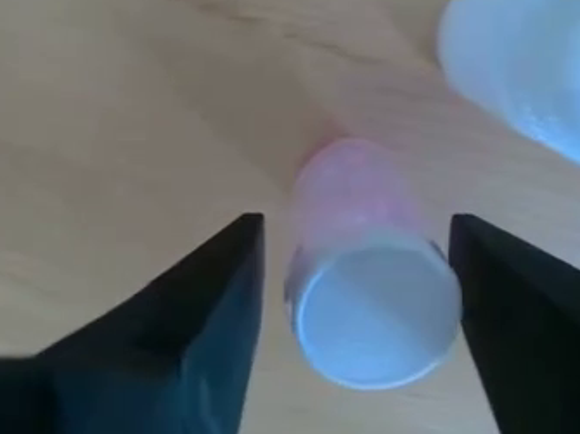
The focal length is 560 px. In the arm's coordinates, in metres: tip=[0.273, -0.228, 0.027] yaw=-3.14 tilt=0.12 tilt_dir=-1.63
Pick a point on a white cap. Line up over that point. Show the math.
White cap: pixel (376, 313)
Where the gripper would land: (363, 237)
Gap right in the picture ~ 0.000 m
Gap up in the picture ~ -0.003 m
Picture right, in the arm's axes = (cos(yaw), sin(yaw)) = (cos(-3.14), sin(-3.14)) = (-1.000, -0.002)
Picture up, in the arm's axes = (-sin(yaw), cos(yaw)) = (0.002, -1.000)
Move = gap right * picture right + gap up * picture up = 0.000 * (-1.000, -0.002) + (-0.003) * (0.002, -1.000) = (0.000, 0.003) m
Goal = tip + move = (0.273, -0.228) + (0.000, 0.003) = (0.273, -0.225) m
Length of the move = sqrt(0.000**2 + 0.003**2) = 0.003 m
Lined up already (within 0.02 m)? 0.003 < 0.02, so yes
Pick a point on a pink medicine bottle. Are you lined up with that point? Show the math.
Pink medicine bottle: pixel (359, 280)
Where the gripper would land: (363, 237)
Gap right in the picture ~ -0.003 m
Gap up in the picture ~ 0.003 m
Picture right, in the arm's axes = (cos(yaw), sin(yaw)) = (cos(-3.14), sin(-3.14)) = (-1.000, -0.002)
Picture up, in the arm's axes = (-sin(yaw), cos(yaw)) = (0.002, -1.000)
Move = gap right * picture right + gap up * picture up = -0.003 * (-1.000, -0.002) + 0.003 * (0.002, -1.000) = (0.003, -0.003) m
Goal = tip + move = (0.273, -0.228) + (0.003, -0.003) = (0.276, -0.231) m
Length of the move = sqrt(0.003**2 + (-0.003)**2) = 0.004 m
Lined up (within 0.02 m)? 0.004 < 0.02, so yes
